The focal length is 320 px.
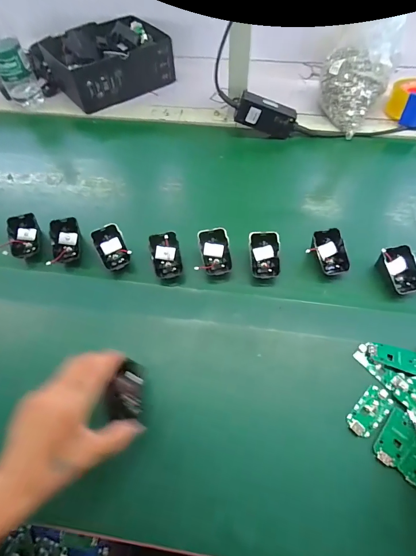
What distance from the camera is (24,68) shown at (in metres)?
0.672

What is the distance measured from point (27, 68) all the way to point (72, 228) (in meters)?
0.440

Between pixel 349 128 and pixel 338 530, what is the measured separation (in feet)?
2.143

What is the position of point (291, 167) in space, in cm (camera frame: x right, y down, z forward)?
(19.0, -25.0, 72.6)

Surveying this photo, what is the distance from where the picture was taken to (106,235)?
494 millimetres

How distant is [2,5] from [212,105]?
1.292m

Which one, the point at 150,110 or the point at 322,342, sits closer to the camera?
the point at 322,342

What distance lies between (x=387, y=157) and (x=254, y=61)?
42.9 centimetres

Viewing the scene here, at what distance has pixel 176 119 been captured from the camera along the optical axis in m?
0.693

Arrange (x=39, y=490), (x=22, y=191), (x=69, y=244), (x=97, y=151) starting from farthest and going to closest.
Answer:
(x=97, y=151) > (x=22, y=191) > (x=69, y=244) > (x=39, y=490)

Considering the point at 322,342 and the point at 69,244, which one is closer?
the point at 322,342

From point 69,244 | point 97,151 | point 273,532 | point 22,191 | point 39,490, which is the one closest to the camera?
point 39,490

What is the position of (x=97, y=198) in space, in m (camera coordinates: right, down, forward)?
(-0.196, -0.142, 0.570)

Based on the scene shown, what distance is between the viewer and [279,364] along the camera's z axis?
41.6 cm

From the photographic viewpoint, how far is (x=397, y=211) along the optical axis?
57.5cm

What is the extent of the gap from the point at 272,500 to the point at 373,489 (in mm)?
110

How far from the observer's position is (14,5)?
134.9 centimetres

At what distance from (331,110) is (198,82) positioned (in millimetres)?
328

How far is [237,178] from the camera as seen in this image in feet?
2.398

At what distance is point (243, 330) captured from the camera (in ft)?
1.410

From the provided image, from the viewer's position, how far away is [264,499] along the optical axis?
367 millimetres

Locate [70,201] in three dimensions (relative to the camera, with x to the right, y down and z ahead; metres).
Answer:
(-0.248, -0.139, 0.577)

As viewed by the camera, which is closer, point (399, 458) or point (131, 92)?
point (399, 458)
